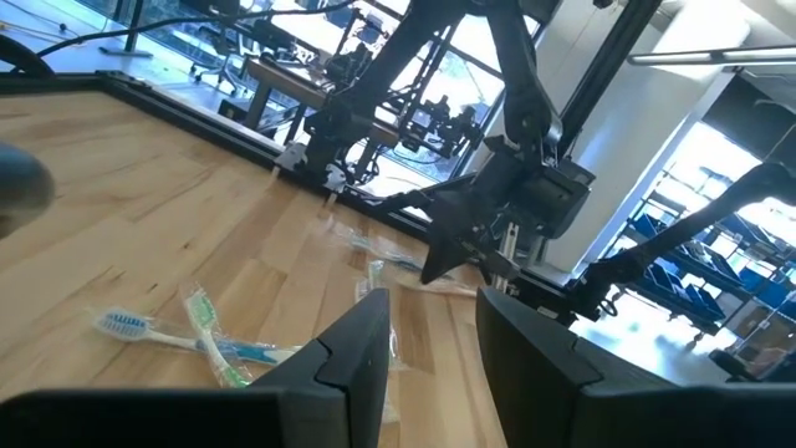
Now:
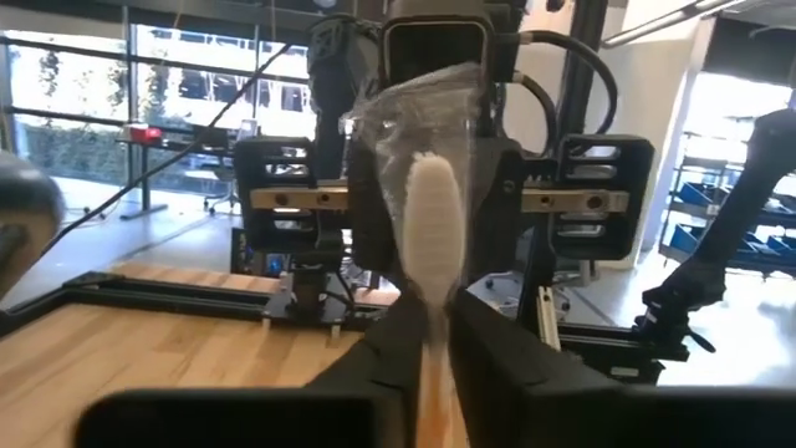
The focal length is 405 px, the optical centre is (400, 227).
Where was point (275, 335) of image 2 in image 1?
[281, 183]
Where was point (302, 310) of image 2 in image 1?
[309, 171]
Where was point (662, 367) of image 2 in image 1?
[576, 319]
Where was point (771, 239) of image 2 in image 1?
[690, 287]
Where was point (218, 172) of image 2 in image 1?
[216, 41]
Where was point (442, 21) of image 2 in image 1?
moved
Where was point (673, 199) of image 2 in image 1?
[628, 225]
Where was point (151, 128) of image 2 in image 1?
out of view
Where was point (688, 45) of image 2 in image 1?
[701, 90]
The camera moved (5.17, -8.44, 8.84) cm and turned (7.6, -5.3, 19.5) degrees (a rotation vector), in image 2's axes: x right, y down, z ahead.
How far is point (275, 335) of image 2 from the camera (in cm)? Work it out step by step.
Match in image 1: (281, 183)
Lens distortion: small
Without the rotation = (281, 183) rotated by (-7.6, 5.3, -19.5) degrees = (321, 271)
Parallax in y = 271 - 335 = -64 px
Pixels from centre = 271 - 227 = 44 px
Depth = (focal length · move down - pixels from centre · move ahead) / parallax = (405 · (-8.44) - 44 · 8.84) / (-64) = (-3418.2 - 388.96) / (-64) = -3807.16 / (-64) = 59.5 cm
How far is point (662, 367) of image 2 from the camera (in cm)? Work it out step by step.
Match in image 1: (576, 319)
Lens distortion: small
Without the rotation = (576, 319) rotated by (-7.6, 5.3, -19.5) degrees = (660, 305)
Parallax in y = 305 - 367 = -62 px
Pixels from centre = 305 - 227 = 78 px
Depth = (focal length · move down - pixels from centre · move ahead) / parallax = (405 · (-8.44) - 78 · 8.84) / (-62) = (-3418.2 - 689.52) / (-62) = -4107.72 / (-62) = 66.3 cm
